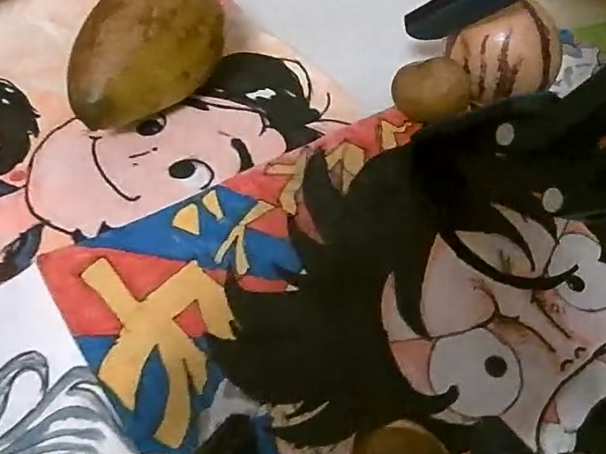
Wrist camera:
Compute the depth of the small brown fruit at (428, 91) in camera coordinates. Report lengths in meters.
0.240

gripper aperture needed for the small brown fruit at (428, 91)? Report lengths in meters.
0.030

